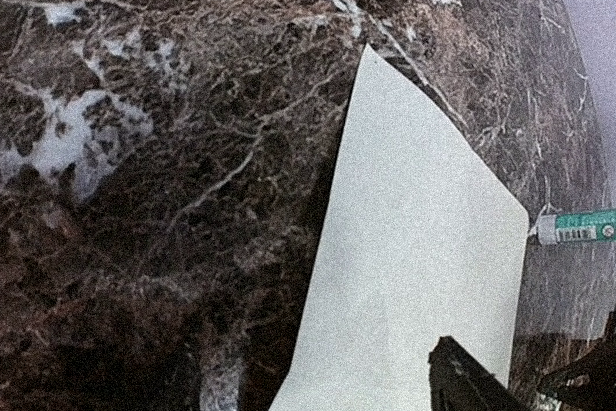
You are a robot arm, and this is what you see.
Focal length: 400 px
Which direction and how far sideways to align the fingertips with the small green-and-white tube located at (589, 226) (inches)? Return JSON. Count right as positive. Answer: {"right_in": 7.8}
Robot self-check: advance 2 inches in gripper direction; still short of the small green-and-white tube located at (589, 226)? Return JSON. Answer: {"value": true}
